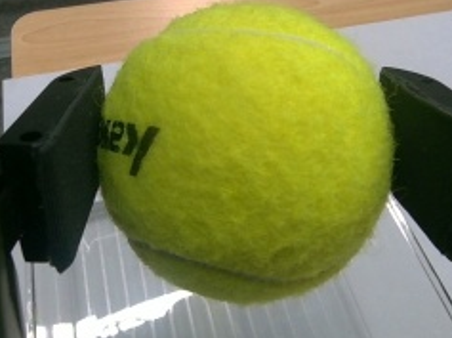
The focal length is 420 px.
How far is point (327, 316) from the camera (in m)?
0.23
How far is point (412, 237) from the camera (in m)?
0.26
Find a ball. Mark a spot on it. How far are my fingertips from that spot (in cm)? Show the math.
Where the fingertips would meet: pixel (231, 113), depth ≈ 10.8 cm
Ball: pixel (243, 151), depth ≈ 7.9 cm
Ahead = object depth − fingertip depth = 7.9 − 10.8 = -2.9 cm
Right of the fingertips ≈ 0.1 cm
Down from the fingertips ≈ 0.8 cm
Straight-line distance = √(ahead² + right² + down²) = √((-2.9)² + 0.1² + 0.8²) = 3.0 cm
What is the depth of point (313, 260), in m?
0.09
